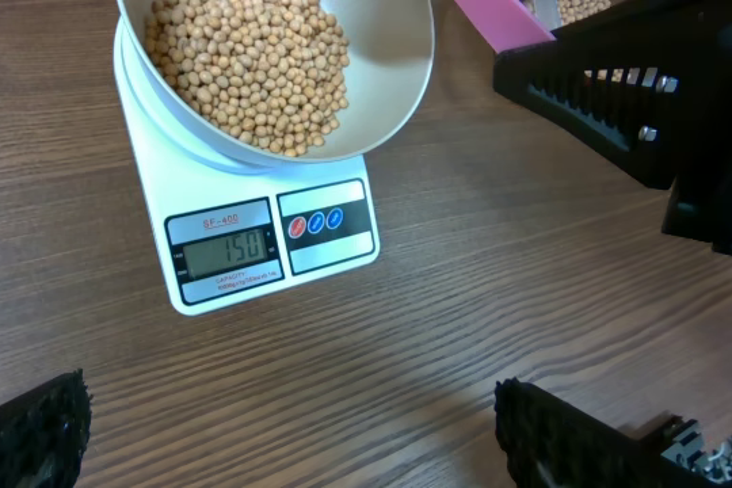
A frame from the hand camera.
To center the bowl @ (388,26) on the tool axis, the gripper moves 2.1 inches right and 2.9 inches up.
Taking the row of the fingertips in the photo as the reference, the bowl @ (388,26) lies above it.
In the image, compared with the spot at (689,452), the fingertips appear higher.
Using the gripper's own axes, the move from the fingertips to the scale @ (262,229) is 1.1 inches left, 1.8 inches down and 7.5 inches forward.
